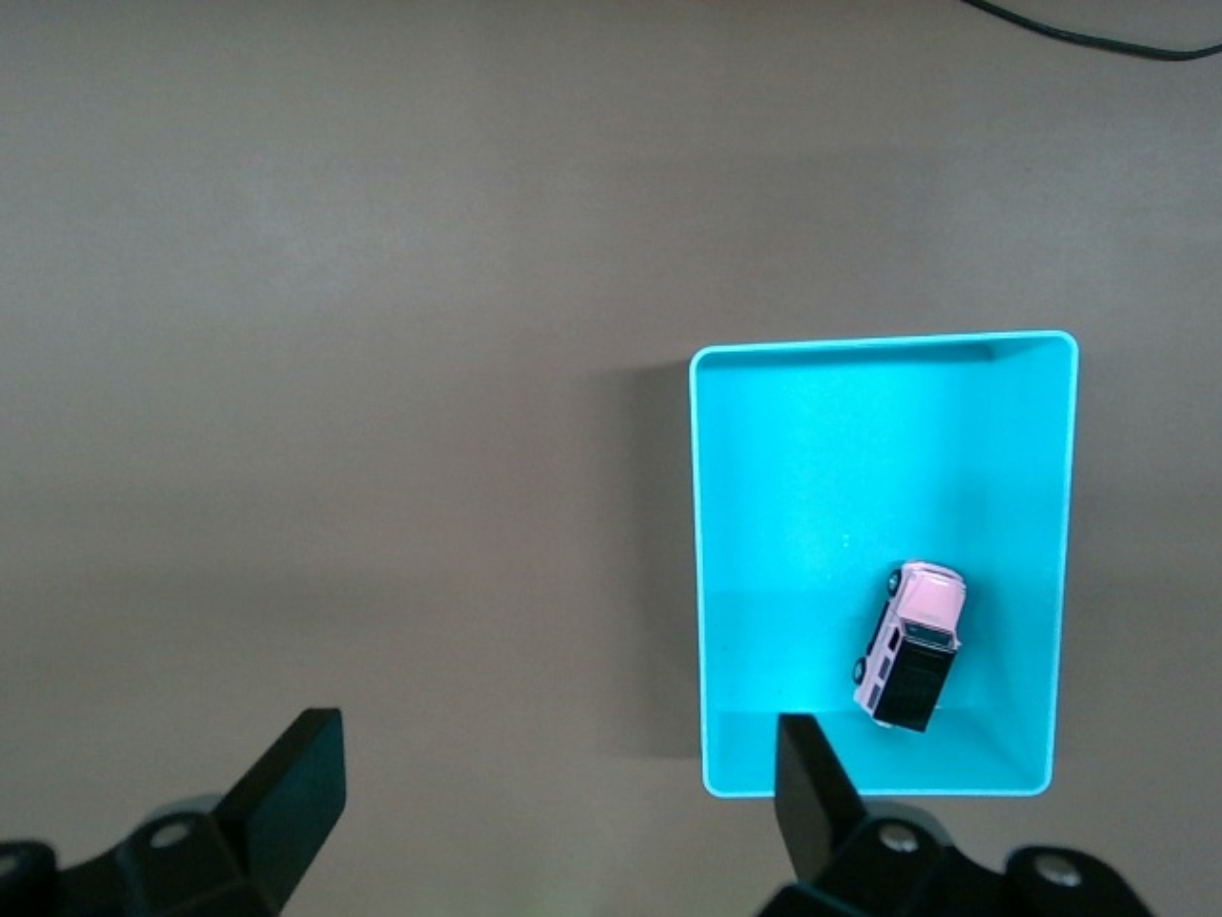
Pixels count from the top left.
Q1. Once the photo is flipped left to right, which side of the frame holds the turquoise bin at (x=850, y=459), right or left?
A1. left

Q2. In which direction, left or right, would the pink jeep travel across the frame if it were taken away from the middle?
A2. right

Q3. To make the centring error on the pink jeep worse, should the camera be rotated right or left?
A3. left

